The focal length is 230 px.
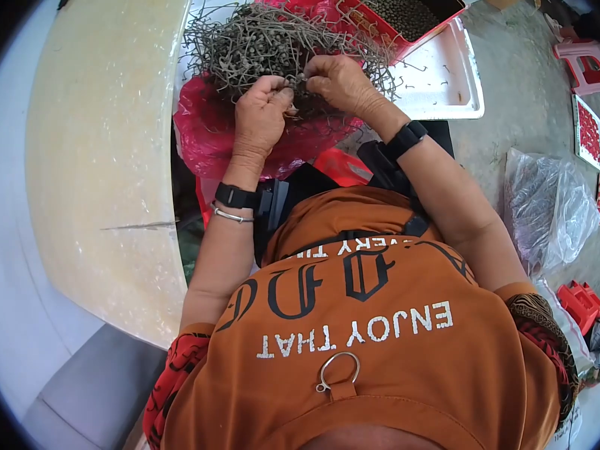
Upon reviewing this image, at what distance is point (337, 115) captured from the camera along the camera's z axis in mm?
332

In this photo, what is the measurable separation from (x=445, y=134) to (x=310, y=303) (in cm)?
44.9

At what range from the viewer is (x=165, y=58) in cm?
18.4

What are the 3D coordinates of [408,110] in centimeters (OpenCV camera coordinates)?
(18.3, -19.6, 32.6)

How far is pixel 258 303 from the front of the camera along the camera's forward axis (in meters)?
0.18

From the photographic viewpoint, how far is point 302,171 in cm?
44.7

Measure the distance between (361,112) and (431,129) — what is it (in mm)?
244

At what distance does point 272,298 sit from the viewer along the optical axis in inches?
7.25

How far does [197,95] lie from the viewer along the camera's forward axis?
340 mm

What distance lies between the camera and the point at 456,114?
1.007 ft

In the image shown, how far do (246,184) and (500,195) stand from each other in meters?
1.15

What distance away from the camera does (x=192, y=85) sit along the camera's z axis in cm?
33.3

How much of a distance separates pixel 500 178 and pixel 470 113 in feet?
2.62

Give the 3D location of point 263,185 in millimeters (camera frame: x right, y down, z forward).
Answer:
(-49, -52, 302)

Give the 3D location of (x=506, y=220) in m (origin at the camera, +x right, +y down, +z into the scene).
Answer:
(1.006, -0.028, 0.793)

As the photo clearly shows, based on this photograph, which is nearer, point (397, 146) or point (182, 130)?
point (397, 146)

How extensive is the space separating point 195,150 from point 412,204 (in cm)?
36.8

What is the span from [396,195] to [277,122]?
188 millimetres

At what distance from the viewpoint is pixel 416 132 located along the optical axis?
22.5 cm
